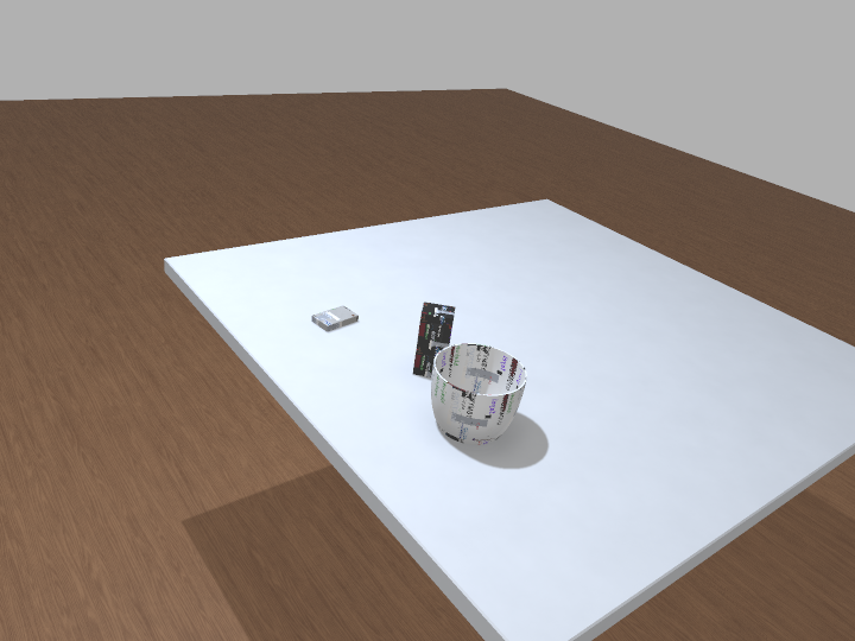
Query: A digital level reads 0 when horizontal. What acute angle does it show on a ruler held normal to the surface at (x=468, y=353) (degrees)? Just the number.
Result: 1
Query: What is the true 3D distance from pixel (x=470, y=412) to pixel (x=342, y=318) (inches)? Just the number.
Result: 13.3
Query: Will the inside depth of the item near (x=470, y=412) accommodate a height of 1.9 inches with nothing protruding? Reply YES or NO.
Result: YES.
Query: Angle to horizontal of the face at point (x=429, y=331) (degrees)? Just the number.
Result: 90
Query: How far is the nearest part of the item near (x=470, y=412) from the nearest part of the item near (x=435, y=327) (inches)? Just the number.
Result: 1.7
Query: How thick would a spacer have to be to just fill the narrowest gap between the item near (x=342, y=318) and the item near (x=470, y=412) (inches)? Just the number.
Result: 9.2
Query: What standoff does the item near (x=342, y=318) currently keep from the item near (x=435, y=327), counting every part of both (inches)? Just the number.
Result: 5.5
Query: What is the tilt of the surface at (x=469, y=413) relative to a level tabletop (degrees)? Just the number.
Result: 86
